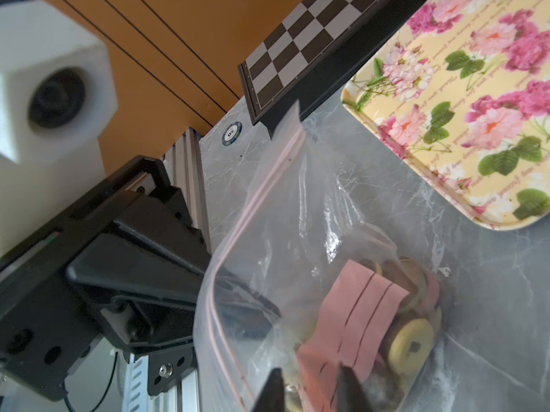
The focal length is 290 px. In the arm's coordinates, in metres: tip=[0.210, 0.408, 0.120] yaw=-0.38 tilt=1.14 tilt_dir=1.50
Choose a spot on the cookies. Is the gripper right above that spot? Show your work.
Cookies: at (409, 345)
Going straight down, the gripper lands at: (384, 396)
Offset right in the picture ≈ 0.016 m
Offset up in the picture ≈ 0.018 m
Picture right, in the arm's axes = (cos(yaw), sin(yaw)) = (cos(-0.38), sin(-0.38)) = (0.929, -0.371)
Picture up, in the arm's axes = (-sin(yaw), cos(yaw)) = (0.371, 0.929)
Move = offset right · picture right + offset up · picture up = 0.016 · (0.929, -0.371) + 0.018 · (0.371, 0.929) = (0.022, 0.011) m
Goal = tip + move = (0.210, 0.408) + (0.022, 0.011) = (0.232, 0.419) m
Length of the move = √(0.022² + 0.011²) = 0.025 m
Lined up (within 0.02 m)? 0.025 ≥ 0.02, so no
